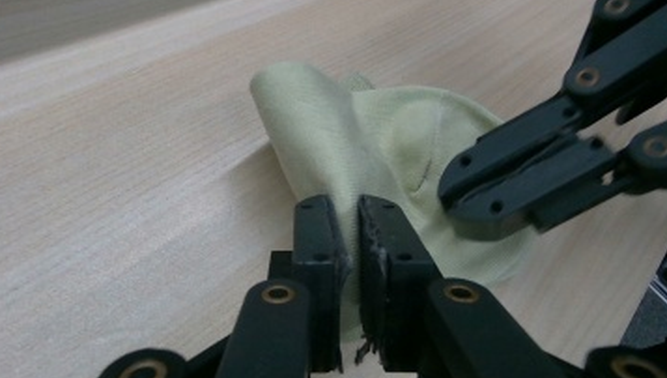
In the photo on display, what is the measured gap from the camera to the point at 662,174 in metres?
0.096

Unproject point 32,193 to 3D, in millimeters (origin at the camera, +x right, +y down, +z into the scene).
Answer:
(-88, 1, 113)

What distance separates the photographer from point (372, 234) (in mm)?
84

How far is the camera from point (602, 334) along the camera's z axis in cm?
16.1

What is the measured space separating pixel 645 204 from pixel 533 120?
0.144m

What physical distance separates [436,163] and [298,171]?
0.198 feet

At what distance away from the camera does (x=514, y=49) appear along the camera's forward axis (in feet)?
0.752

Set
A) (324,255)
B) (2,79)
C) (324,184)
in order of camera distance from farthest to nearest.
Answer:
(2,79)
(324,184)
(324,255)

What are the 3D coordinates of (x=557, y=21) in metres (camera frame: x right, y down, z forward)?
(0.138, -0.103, 0.259)

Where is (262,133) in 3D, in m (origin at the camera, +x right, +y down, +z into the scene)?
(-0.026, -0.020, 0.149)

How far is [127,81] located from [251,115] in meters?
0.044

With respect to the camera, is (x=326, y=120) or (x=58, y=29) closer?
(x=326, y=120)

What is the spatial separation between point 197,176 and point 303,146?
51 millimetres

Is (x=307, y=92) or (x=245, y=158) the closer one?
(x=307, y=92)

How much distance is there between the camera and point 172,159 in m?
0.133

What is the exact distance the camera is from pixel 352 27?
7.58 inches

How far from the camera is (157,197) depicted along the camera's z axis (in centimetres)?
12.5

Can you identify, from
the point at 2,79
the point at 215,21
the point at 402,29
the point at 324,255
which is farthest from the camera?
the point at 402,29

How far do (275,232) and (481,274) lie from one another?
7.4 cm

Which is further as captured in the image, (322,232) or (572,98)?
(572,98)

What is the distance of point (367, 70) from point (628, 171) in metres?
0.111

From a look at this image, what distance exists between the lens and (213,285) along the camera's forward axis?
0.119 metres

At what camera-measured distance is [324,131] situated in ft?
0.329
